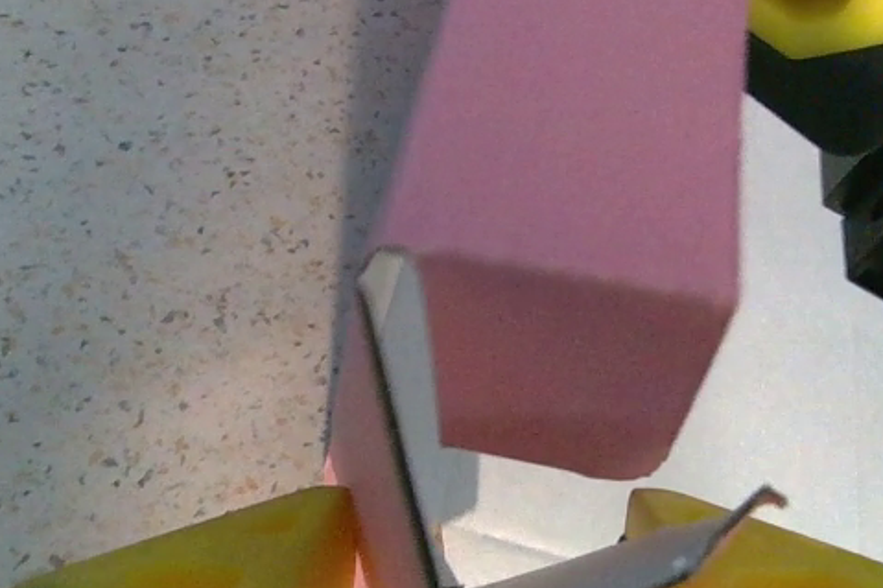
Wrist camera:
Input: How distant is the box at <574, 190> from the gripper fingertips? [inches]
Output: ~2 inches.
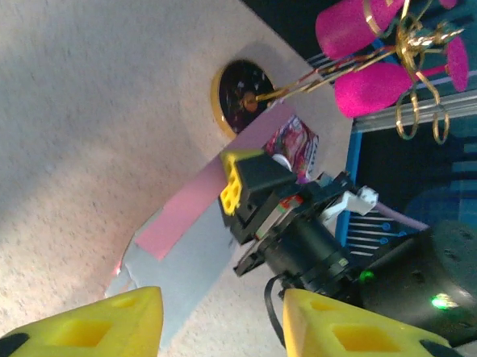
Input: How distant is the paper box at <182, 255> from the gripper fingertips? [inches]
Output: ~16 inches.
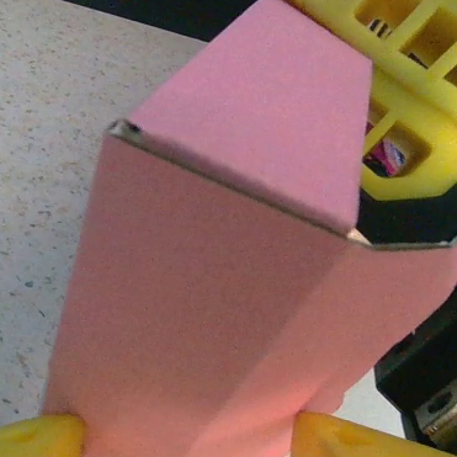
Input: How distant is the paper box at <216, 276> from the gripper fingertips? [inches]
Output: ~2 inches.
